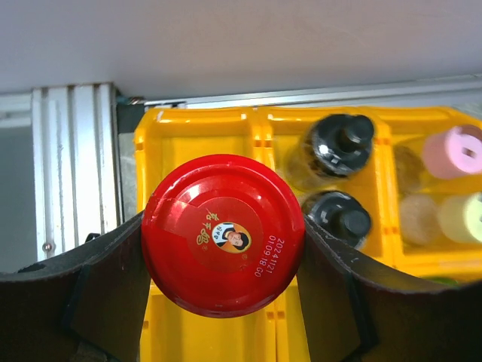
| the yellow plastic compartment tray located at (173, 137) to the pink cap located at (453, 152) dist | 11.3 inches |
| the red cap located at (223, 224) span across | 2.5 inches |
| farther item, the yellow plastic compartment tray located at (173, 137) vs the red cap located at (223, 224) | the yellow plastic compartment tray |
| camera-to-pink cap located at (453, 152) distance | 10.4 inches |
